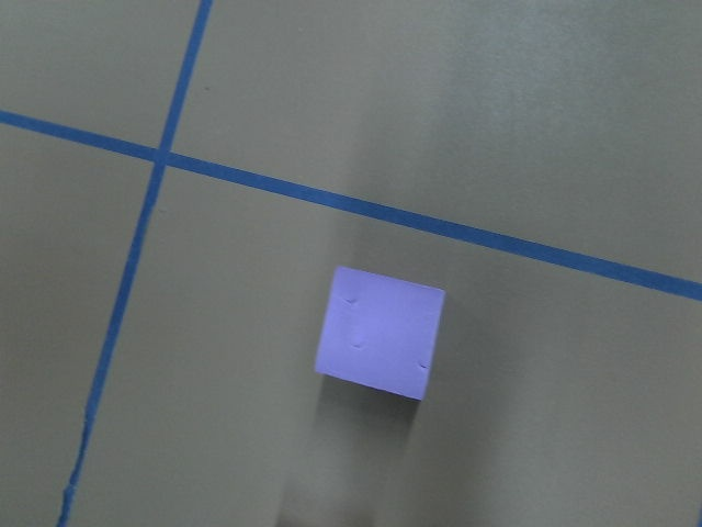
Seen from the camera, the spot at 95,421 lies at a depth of 39.4 centimeters.
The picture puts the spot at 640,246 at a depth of 31.1 centimeters.
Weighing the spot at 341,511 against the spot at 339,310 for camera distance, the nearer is the spot at 339,310.
